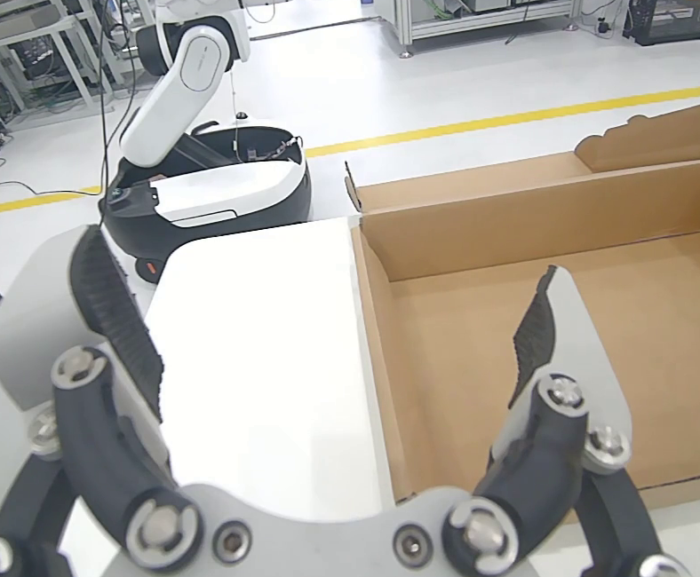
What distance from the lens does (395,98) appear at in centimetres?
234.5

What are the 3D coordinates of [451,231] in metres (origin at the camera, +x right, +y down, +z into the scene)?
(0.087, -0.049, 0.368)

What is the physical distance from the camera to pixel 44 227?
6.270ft

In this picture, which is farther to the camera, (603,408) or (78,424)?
(603,408)

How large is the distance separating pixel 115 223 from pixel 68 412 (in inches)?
56.21

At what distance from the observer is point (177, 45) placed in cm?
110.6

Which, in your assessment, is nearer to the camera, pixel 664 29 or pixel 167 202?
pixel 167 202

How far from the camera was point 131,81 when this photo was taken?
3.170 metres

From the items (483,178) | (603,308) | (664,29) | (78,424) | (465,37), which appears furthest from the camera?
(465,37)

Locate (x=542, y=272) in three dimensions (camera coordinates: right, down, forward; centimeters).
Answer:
(16.4, -1.4, 37.1)

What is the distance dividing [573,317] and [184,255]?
16.33 inches

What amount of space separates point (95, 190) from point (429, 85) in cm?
194.1

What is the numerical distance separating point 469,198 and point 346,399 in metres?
0.190

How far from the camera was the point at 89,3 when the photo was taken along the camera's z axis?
9.173 ft

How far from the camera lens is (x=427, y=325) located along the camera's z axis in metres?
0.345

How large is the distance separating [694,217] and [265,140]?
4.759ft

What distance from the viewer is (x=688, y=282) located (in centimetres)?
34.1

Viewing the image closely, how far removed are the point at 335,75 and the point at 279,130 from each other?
4.643ft

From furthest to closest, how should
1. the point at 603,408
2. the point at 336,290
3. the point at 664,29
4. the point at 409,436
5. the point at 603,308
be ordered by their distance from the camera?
the point at 664,29 → the point at 336,290 → the point at 603,308 → the point at 409,436 → the point at 603,408

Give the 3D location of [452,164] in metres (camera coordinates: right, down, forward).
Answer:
(0.443, -0.533, 1.822)

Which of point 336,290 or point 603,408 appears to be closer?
point 603,408

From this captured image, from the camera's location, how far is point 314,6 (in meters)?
3.926

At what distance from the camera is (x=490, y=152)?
1845mm
